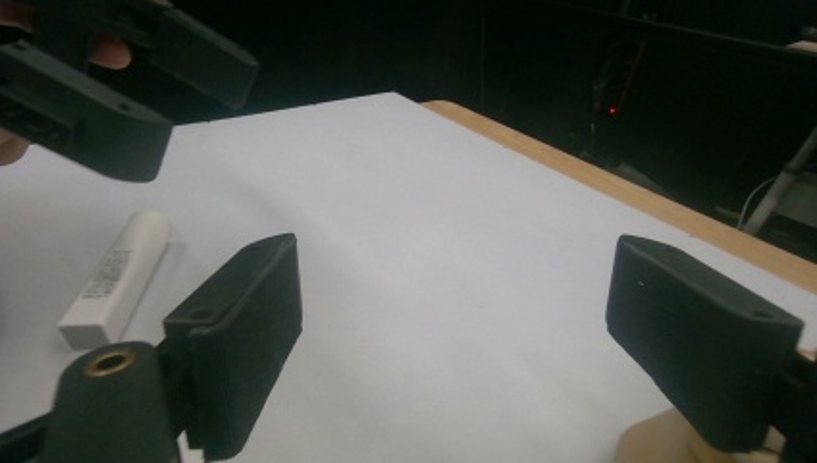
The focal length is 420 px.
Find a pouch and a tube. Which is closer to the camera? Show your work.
Pouch: pixel (663, 436), depth ≈ 14.3 cm
Tube: pixel (118, 280), depth ≈ 21.3 cm
Compare the depths: 14.3 < 21.3
Answer: pouch
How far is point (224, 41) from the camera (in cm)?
18.5
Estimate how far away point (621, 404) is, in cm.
20.8
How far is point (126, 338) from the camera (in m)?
0.208
